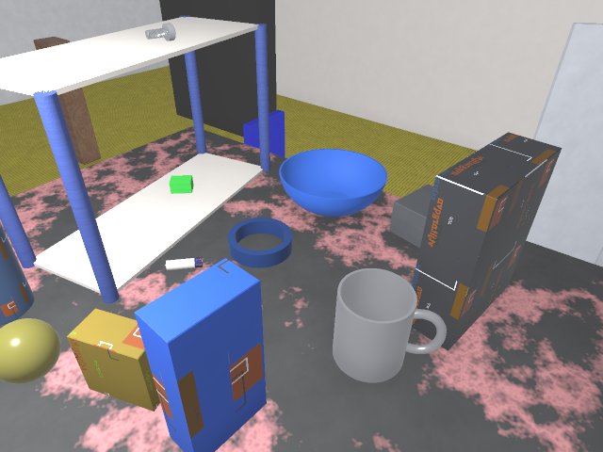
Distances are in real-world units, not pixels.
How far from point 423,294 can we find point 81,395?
0.386 metres

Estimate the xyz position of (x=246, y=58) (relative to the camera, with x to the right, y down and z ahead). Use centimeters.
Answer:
(-33.1, -100.5, 258.8)

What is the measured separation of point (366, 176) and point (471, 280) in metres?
0.377

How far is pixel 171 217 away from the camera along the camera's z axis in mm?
715

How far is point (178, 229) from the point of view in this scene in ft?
2.260

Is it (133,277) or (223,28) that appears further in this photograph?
(223,28)

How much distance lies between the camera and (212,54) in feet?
8.976

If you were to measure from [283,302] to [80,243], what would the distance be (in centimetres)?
33.2

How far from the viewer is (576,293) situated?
590 millimetres

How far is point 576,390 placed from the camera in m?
0.465

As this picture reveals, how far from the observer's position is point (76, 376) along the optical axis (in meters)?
0.469

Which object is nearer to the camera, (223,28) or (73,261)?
(73,261)

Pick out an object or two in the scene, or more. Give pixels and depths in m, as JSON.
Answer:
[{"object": "ball", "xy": [27, 350], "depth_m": 0.429}, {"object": "mug", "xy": [374, 340], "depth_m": 0.430}, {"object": "bolt", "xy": [162, 33], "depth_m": 0.592}, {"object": "bowl", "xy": [333, 181], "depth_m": 0.813}]

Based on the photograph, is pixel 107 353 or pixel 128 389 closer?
pixel 107 353

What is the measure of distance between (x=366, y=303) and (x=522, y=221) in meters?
0.202

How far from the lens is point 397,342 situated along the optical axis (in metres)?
0.438

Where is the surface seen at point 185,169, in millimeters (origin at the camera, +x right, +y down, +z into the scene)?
(-232, -114, 860)

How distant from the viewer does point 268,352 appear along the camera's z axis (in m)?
0.499
